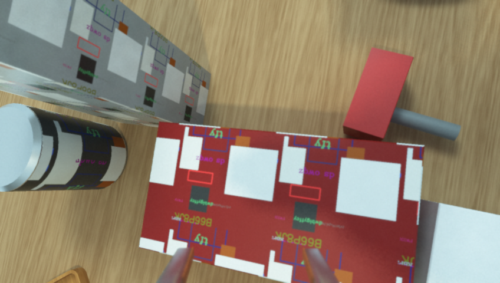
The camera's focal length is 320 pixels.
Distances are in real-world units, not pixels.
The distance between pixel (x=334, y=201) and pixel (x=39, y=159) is 229 mm.
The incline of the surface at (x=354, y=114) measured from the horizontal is 0°.
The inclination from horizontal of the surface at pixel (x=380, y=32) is 0°.
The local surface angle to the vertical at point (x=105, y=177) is 0°.
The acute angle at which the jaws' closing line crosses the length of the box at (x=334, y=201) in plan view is 7°.
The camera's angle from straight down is 19°.
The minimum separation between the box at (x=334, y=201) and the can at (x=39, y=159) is 94 mm.
